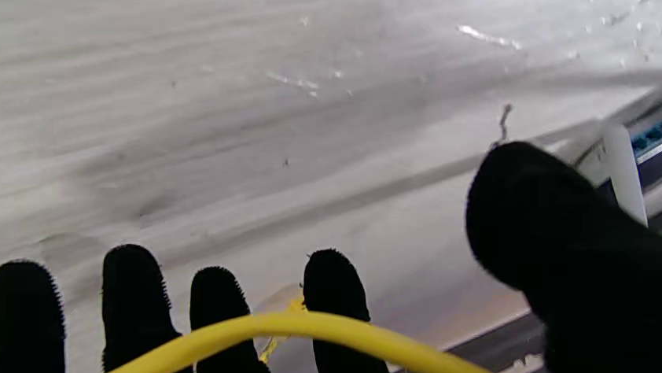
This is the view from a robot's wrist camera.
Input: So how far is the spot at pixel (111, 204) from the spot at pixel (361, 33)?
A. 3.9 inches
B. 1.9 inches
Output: A
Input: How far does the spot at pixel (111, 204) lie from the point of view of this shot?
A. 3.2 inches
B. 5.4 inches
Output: B
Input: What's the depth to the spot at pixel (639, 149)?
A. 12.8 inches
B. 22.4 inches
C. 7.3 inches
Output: A
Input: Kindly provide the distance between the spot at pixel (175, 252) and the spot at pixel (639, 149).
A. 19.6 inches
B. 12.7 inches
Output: B
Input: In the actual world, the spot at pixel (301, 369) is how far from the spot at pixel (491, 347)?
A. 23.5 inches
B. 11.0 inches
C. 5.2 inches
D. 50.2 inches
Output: B
